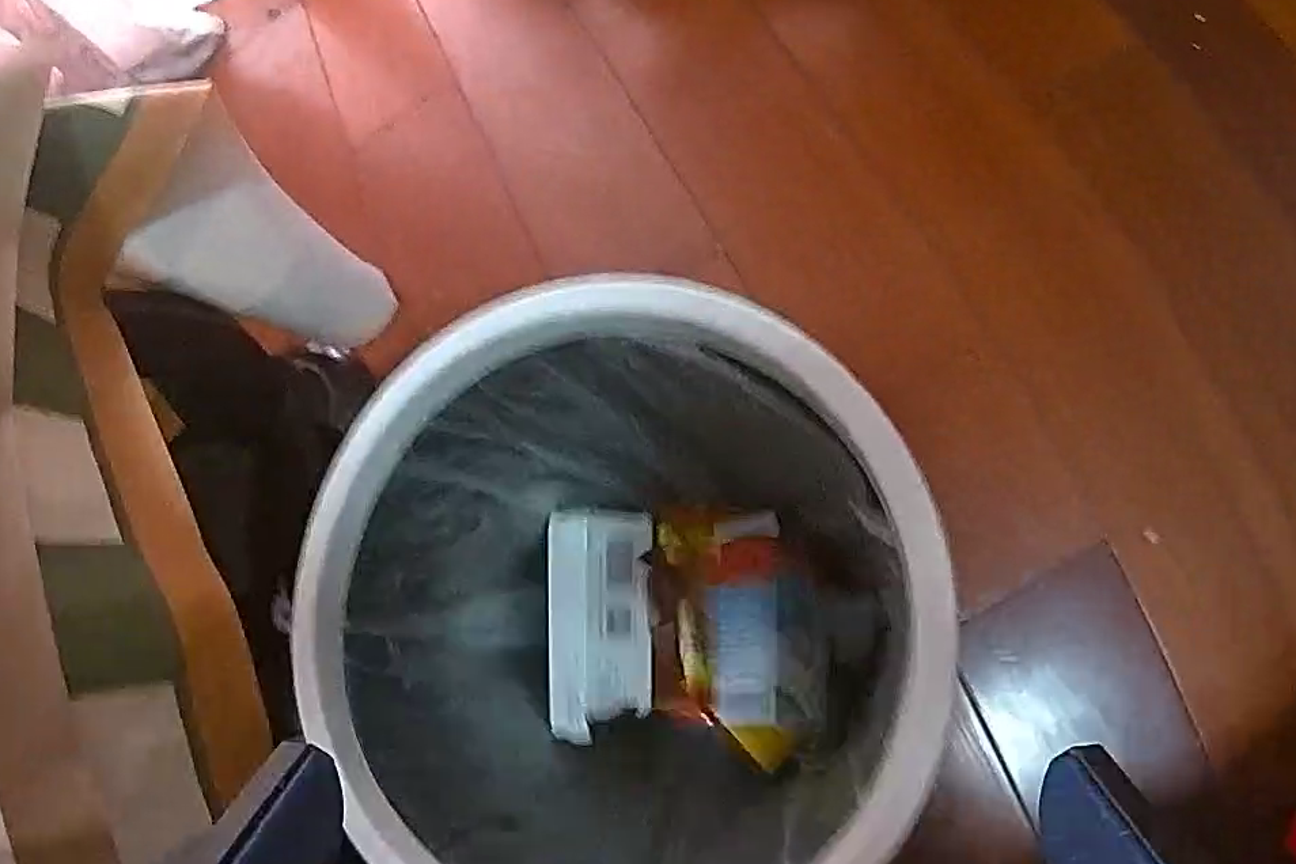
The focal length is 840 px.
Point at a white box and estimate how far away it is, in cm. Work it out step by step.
Pixel: (595, 629)
Opposite edges: (599, 510), (599, 724)
Size in the image = 724 - 510 = 214 px
Actual size ≈ 11.1 cm
Distance from the camera = focal length * actual size / size in the image = 840 * 11.1 / 214 = 43.6 cm
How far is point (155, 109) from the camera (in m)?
0.374
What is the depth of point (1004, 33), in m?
0.507
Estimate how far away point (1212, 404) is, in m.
0.450
